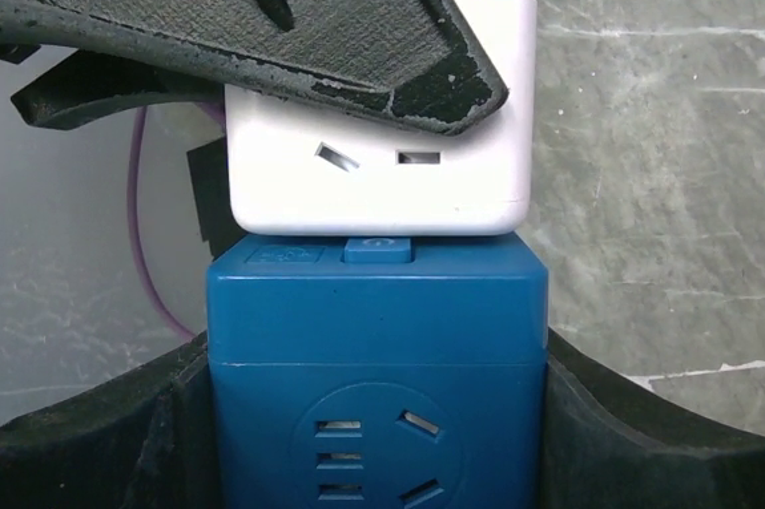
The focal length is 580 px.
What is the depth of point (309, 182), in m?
0.10
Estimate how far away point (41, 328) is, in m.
0.46
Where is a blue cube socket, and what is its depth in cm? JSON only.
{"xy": [377, 352], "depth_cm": 9.6}
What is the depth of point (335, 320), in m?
0.10
